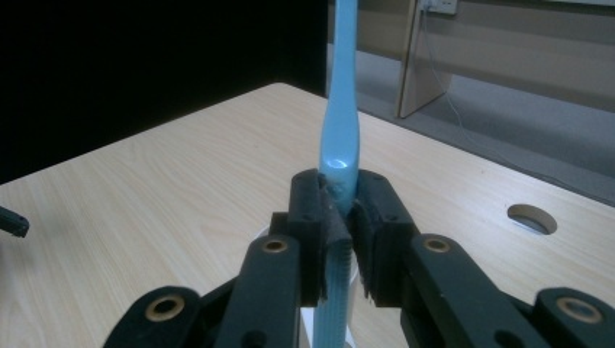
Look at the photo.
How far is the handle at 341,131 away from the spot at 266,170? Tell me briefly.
The handle at 341,131 and the spot at 266,170 sit about 350 mm from each other.
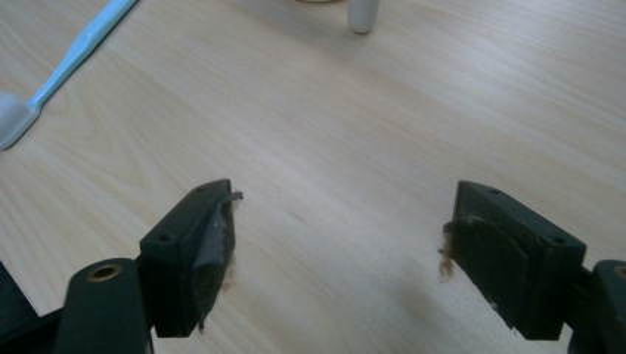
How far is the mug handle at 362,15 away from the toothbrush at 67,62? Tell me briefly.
The mug handle at 362,15 and the toothbrush at 67,62 sit about 189 mm from each other.
